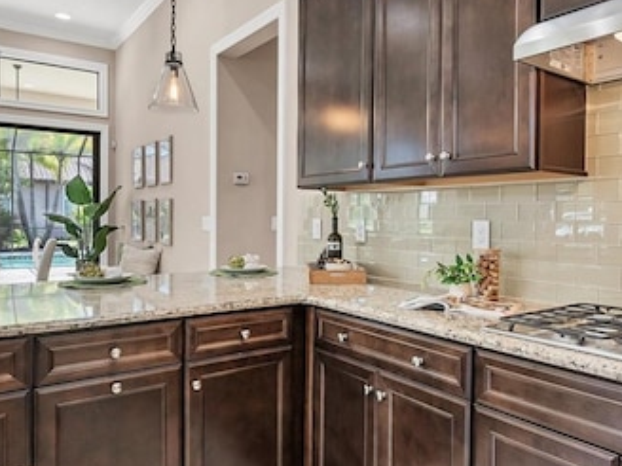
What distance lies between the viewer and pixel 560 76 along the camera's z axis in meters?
1.81

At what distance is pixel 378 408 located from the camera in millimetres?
1953

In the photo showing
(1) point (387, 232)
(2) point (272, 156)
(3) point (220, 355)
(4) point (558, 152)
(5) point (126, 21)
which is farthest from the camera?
(5) point (126, 21)

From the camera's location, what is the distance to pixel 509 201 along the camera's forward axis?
2141 mm

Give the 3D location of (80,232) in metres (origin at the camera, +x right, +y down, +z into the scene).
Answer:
(-1.12, -0.01, 2.70)

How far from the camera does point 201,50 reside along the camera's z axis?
447 cm

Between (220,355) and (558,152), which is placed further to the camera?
(220,355)

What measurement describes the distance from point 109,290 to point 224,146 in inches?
76.7

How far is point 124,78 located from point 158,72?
50.1 inches

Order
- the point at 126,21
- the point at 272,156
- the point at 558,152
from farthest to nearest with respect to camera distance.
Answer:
1. the point at 126,21
2. the point at 272,156
3. the point at 558,152

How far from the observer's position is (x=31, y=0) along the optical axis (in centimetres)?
575

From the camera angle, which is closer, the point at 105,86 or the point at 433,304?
the point at 433,304

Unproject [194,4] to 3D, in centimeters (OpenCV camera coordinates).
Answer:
(-99, -195, 463)

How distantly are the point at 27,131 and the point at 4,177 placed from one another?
0.59 m

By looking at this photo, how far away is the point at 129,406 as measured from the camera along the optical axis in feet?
6.36

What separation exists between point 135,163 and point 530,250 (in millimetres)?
4848

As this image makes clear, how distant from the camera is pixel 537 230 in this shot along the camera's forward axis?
6.73 feet

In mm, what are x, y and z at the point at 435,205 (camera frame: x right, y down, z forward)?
(573, -128, 2463)

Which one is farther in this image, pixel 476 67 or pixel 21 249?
pixel 21 249

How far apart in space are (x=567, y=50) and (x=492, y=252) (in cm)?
78

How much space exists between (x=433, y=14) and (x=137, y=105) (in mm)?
4749

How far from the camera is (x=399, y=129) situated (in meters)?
2.23

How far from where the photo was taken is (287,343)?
231 cm
